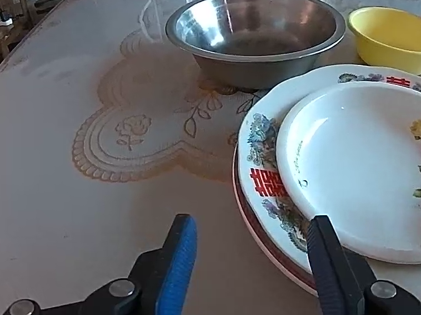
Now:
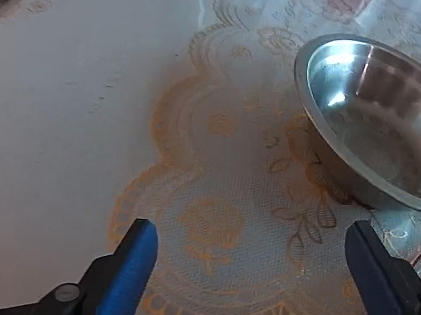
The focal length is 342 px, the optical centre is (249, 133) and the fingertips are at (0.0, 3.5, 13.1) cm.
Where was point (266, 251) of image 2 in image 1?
[169, 130]
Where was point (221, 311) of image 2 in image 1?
[139, 166]
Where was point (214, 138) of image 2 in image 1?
[136, 86]
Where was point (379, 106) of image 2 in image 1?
[249, 30]
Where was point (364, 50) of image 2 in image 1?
[220, 1]
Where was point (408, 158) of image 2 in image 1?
[280, 47]
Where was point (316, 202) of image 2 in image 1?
[207, 98]
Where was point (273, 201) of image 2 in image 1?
[174, 105]
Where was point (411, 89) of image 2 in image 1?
[264, 8]
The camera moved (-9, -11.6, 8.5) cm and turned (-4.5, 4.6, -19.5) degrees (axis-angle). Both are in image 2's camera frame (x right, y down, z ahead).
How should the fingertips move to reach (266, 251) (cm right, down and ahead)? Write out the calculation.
Same point in image 1: (169, 130)
Lens distortion: small
Corrected for the turn = (169, 130) rotated by (4.5, -4.6, 19.5) degrees = (150, 71)
Shift in y = 71 − 251 = -180 px
Pixels from centre = 71 − 133 = -62 px
Depth = (focal length × move down − pixels from centre × move ahead) / shift = (342 × (-11.6) − (-62) × 8.5) / (-180) = (-3967.2 − (-527)) / (-180) = -3440.2 / (-180) = 19.1 cm
Right of the camera ≈ 1.0 cm
Down from the camera ≈ 6.9 cm
From the fingertips = (right, down, depth) − fingertips = (1.0, 6.9, 19.1) − (0.0, 3.5, 13.1) = (1.0, 3.4, 6.0) cm
Is that point where the fingertips would close? no
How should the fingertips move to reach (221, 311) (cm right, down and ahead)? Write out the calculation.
Same point in image 1: (139, 166)
Lens distortion: too large to triangulate
Depth ≈ 15.6 cm
Right of the camera ≈ -1.4 cm
Down from the camera ≈ 9.1 cm
From the fingertips = (right, down, depth) − fingertips = (-1.4, 9.1, 15.6) − (0.0, 3.5, 13.1) = (-1.4, 5.6, 2.5) cm
Is that point where the fingertips would close? no
